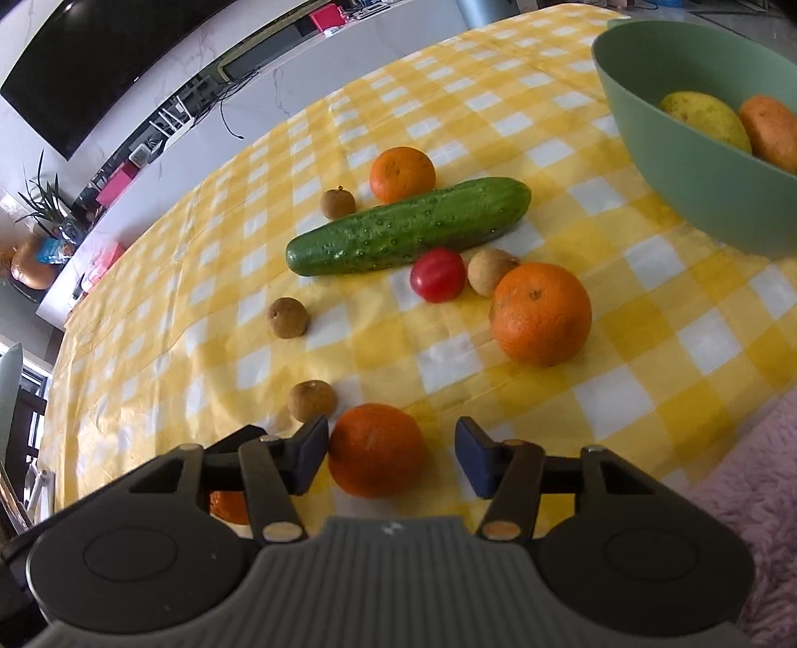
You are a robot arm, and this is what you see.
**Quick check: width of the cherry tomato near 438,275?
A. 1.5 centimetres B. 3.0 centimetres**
B.

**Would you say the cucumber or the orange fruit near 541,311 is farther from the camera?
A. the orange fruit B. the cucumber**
B.

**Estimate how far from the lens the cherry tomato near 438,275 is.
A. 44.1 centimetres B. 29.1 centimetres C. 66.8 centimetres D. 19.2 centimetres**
D.

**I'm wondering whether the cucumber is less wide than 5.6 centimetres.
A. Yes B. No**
A.

